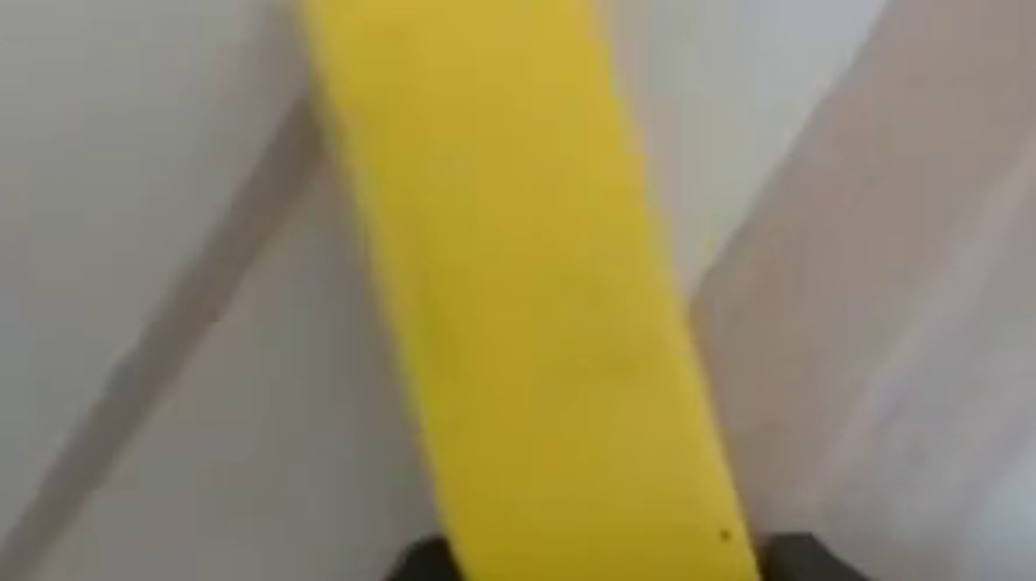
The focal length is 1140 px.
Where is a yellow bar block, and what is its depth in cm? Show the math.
Location: (533, 288)
Opposite edges: (389, 334), (671, 253)
Span in the image = sqrt((671 - 389)**2 + (334 - 253)**2) = 293 px
True span ~ 2.4 cm
Depth = focal length * true span / span in the image = 1140 * 2.4 / 293 = 9.3 cm
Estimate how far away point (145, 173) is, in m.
0.117
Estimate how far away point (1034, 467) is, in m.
0.109
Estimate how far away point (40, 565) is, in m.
0.117
